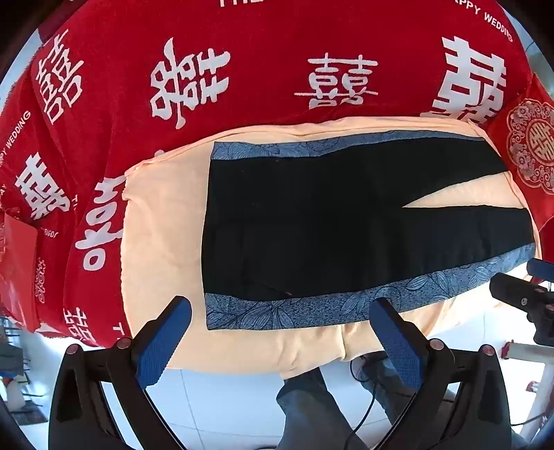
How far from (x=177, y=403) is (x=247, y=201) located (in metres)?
1.11

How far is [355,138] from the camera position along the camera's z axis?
428mm

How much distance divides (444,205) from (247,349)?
18.51 inches

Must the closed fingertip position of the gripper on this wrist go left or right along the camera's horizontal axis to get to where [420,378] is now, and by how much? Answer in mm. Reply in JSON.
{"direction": "right", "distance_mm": 53}

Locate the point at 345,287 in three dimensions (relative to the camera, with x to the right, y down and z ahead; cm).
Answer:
(10.5, 8.2, 31.7)

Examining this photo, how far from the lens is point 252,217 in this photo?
0.37 m

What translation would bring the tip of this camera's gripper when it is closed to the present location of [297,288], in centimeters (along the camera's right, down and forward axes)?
(3.0, 4.9, 19.4)

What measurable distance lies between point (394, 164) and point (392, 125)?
14.9 cm

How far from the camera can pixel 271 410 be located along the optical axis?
2.402ft

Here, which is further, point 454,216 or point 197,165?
point 197,165

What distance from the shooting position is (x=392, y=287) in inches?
12.01

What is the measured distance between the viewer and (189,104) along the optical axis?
382 millimetres

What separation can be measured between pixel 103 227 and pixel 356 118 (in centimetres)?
71.9

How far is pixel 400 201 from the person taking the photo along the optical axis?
346 millimetres

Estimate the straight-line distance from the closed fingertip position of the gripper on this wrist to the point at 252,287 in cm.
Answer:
20.5

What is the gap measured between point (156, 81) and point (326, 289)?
0.52 m

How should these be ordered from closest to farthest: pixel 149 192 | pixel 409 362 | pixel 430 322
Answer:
pixel 409 362, pixel 430 322, pixel 149 192

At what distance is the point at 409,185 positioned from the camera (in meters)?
0.35

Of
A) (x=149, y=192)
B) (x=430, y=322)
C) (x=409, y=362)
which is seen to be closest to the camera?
(x=409, y=362)

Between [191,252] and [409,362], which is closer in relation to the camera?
[409,362]

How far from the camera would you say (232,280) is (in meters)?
0.33

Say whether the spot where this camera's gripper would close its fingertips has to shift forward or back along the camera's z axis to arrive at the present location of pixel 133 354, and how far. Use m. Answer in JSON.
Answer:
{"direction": "back", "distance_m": 0.070}

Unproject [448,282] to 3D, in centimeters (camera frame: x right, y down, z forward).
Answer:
(31.0, 8.7, 29.0)

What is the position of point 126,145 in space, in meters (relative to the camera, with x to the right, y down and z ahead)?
(-0.400, -0.236, 0.425)

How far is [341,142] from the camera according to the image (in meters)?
0.43

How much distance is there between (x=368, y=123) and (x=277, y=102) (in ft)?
0.74

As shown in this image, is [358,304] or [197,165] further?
[197,165]
